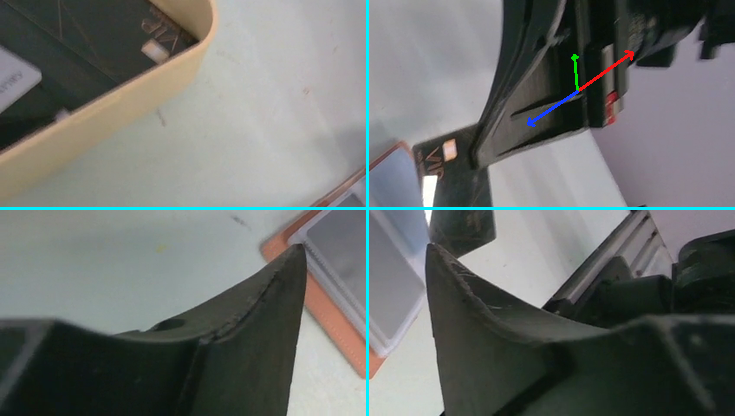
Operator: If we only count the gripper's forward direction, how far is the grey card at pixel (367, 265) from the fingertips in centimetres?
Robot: About 4.4 centimeters.
